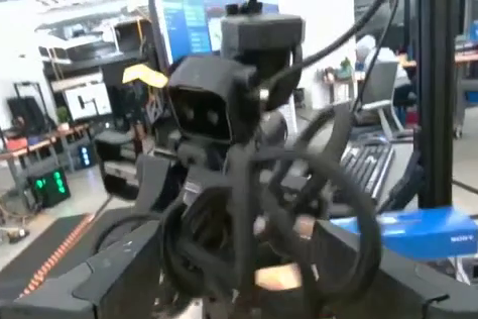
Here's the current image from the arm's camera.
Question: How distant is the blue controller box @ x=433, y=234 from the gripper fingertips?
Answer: about 41.3cm

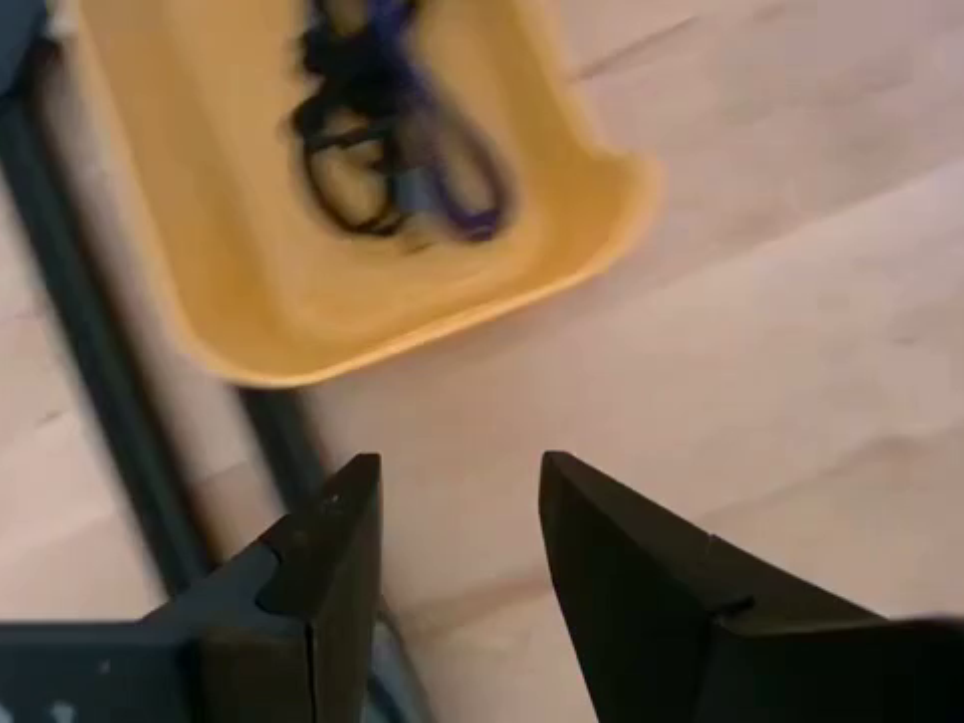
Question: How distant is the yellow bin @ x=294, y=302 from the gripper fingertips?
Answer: about 16.9cm

